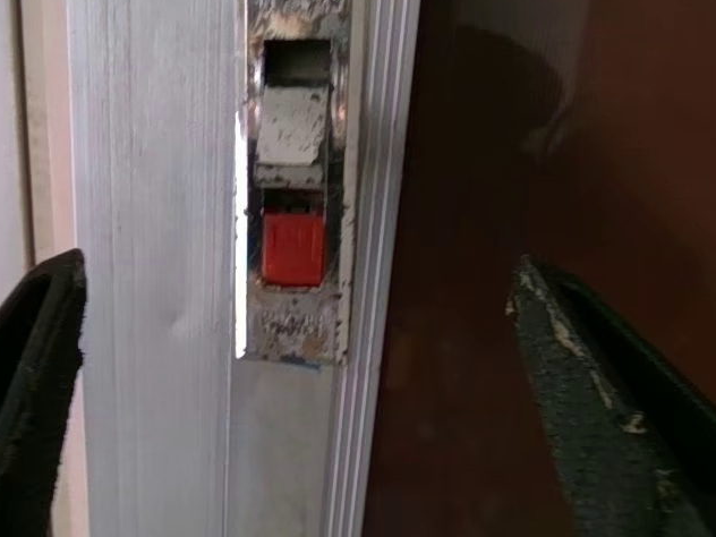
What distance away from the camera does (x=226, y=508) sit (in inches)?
7.20

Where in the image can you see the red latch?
[291,249]

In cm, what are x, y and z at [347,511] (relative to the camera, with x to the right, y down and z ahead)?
(-0.3, 6.1, 18.4)

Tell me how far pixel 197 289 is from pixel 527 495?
0.246 m

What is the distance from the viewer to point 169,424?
0.582 ft

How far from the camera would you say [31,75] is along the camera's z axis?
36.8cm

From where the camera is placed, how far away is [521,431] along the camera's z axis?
0.351 m

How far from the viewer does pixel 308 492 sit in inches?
7.16

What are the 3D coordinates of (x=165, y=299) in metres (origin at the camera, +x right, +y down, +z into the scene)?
(-0.046, 0.007, 0.170)

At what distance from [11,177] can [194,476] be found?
27.8cm

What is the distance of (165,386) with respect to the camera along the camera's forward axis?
17.5cm

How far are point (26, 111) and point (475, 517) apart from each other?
0.311 meters

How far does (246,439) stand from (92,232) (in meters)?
0.063

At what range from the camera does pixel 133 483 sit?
0.182 metres

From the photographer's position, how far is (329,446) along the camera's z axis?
0.180 m
